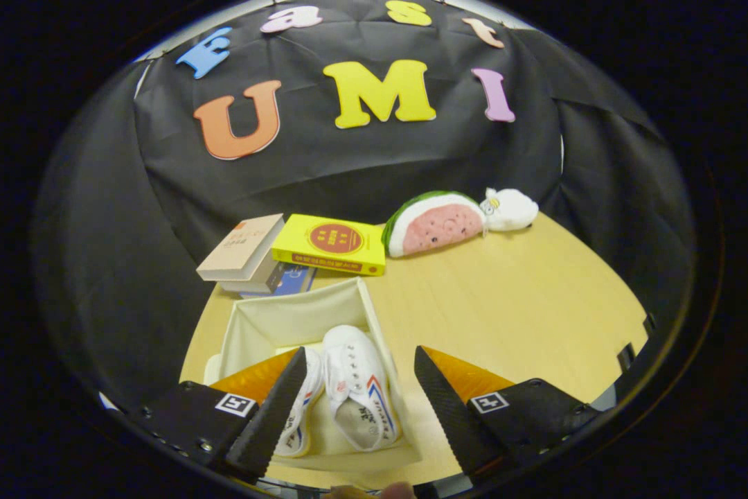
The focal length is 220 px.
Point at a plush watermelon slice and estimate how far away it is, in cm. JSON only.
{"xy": [440, 219], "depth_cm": 51.3}
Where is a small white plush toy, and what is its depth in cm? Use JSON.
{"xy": [508, 206], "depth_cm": 53.7}
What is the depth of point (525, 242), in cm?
54.4
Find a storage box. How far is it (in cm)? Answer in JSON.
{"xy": [280, 323], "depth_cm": 30.3}
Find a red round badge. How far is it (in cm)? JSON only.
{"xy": [335, 238], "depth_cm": 54.6}
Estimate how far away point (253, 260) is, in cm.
47.0
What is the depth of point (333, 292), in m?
0.278
